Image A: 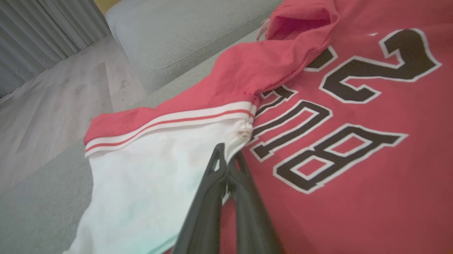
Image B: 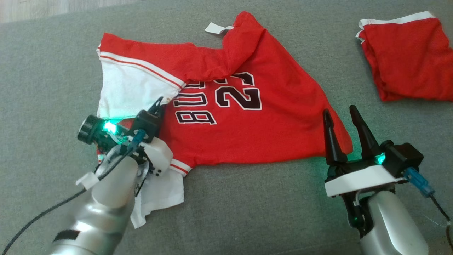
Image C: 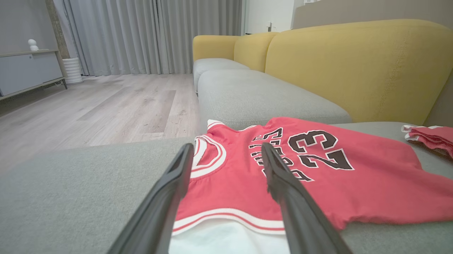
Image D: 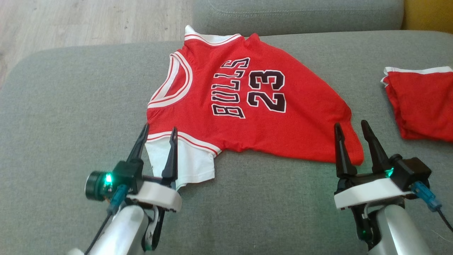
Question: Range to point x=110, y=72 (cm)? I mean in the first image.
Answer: 145.7 cm

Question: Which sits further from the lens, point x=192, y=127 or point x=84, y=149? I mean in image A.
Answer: Point x=84, y=149

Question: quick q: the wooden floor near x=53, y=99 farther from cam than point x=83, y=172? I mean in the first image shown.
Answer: Yep

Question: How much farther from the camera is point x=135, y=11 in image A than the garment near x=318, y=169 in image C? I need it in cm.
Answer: 60.3 cm

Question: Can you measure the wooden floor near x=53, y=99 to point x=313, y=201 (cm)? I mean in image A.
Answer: 215.9 cm

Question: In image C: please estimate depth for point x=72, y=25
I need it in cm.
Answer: 266.1 cm

